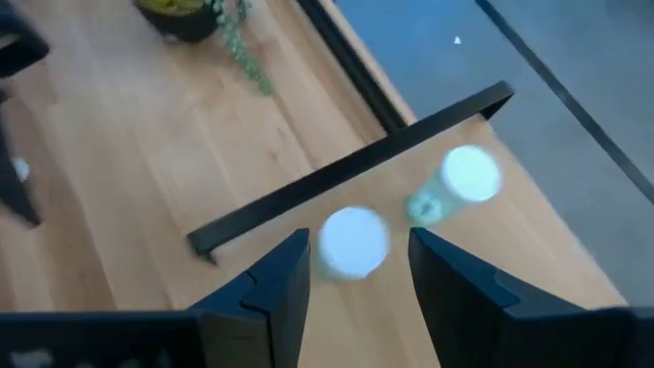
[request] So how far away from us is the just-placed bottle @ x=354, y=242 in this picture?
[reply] approximately 0.13 metres
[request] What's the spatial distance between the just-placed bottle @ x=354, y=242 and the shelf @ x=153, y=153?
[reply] approximately 0.31 metres
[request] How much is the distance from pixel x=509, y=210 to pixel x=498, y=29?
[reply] approximately 1.83 metres
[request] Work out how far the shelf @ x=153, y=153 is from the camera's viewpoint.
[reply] approximately 0.35 metres
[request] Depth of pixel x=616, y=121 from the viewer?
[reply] approximately 1.55 metres
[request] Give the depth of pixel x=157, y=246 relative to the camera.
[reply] approximately 0.32 metres
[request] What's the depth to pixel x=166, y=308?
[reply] approximately 0.30 metres
